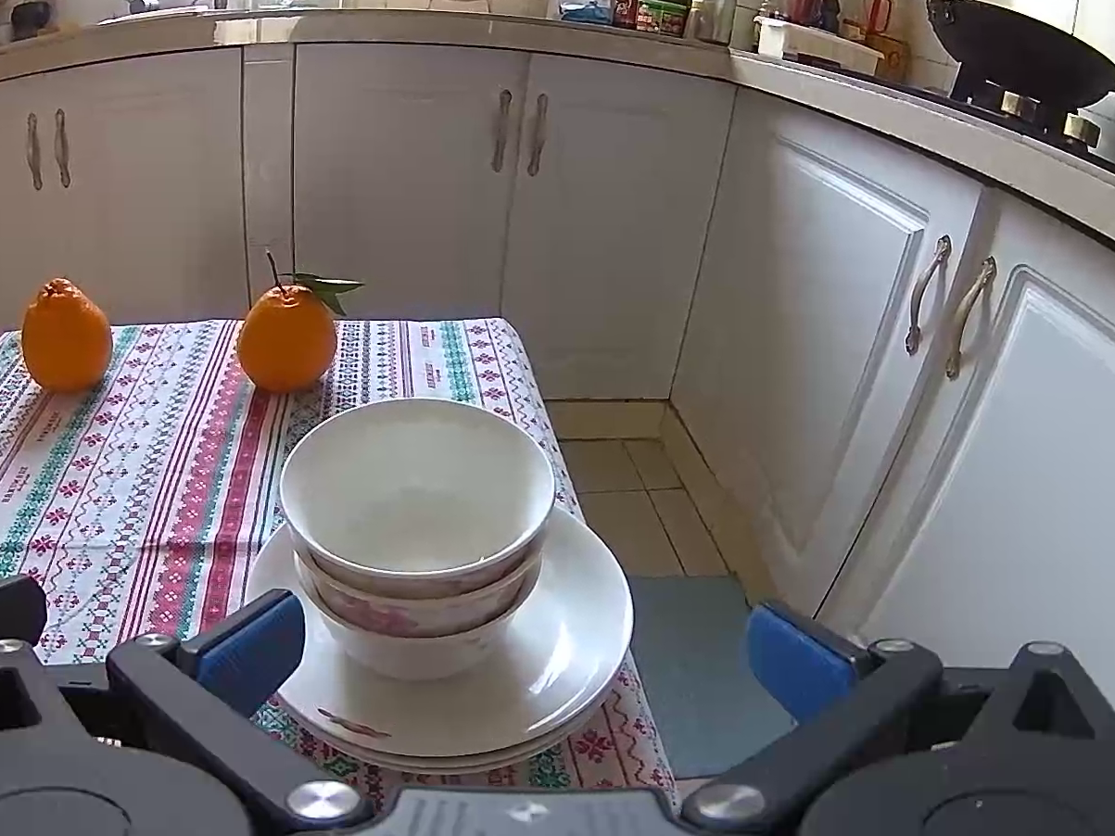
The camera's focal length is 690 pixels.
So in this shot, is the bumpy-topped orange located at (66, 335) right or left of the white bowl located at (405, 498)? -> left
Imagine the robot picked up the white bowl located at (405, 498) and placed it at the bumpy-topped orange located at (66, 335). Would it have moved the object closer to the camera or farther from the camera? -> farther
the spot where the bumpy-topped orange located at (66, 335) is: what camera-relative move (left/right, up/down, forward/back) gets the plate located at (560, 656) there? Use meters. -> left: 0.379 metres, up: 0.187 metres and forward: 0.130 metres
In the camera image, is the bumpy-topped orange located at (66, 335) up or down from the white bowl located at (405, 498)? -> up
With an aperture of 0.08 metres, is the gripper wide enough for the white bowl located at (405, 498)? (Y/N) -> N
